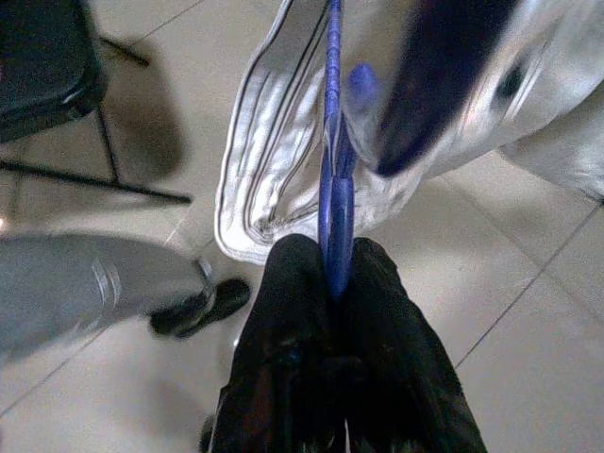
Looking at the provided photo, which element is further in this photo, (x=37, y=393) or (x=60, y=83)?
(x=37, y=393)

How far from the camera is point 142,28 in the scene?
100.5cm

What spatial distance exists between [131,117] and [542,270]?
1.01 metres

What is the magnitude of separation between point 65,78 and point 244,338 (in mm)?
628

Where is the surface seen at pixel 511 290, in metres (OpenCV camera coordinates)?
(0.442, 0.142, 0.794)

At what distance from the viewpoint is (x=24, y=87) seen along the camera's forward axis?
1.705ft

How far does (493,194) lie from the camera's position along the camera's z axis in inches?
33.58

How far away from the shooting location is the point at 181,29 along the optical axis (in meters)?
1.00

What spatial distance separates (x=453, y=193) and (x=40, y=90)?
2.575ft

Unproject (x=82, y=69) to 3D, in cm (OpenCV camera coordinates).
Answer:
(-32.6, -22.9, 56.7)

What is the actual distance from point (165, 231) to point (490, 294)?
2.347 ft

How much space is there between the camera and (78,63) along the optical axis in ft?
1.87

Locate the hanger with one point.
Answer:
(332,152)

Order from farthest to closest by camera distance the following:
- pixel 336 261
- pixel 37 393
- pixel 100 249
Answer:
pixel 37 393
pixel 100 249
pixel 336 261

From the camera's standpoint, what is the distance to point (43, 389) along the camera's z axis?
752 mm

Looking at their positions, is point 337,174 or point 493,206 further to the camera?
point 493,206

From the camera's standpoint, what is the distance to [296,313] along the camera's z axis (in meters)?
0.06

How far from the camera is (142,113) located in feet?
3.07
